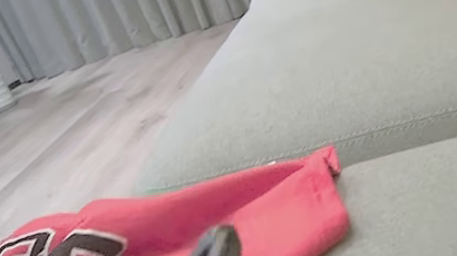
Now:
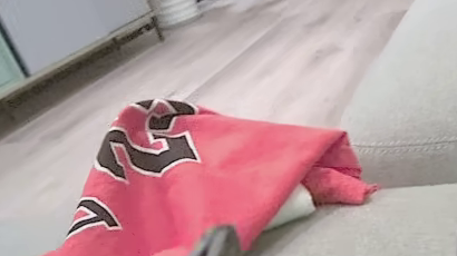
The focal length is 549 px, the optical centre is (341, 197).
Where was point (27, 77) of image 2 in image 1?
out of view
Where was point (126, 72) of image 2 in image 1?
out of view
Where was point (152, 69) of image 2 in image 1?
out of view
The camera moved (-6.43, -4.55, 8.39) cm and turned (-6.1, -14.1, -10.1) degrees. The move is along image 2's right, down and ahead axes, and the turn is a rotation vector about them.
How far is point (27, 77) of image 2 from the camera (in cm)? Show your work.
In image 1: out of view, so can't triangulate
Estimated depth ≈ 218.4 cm
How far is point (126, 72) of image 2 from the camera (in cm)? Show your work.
In image 1: out of view, so can't triangulate
Estimated depth ≈ 254.9 cm
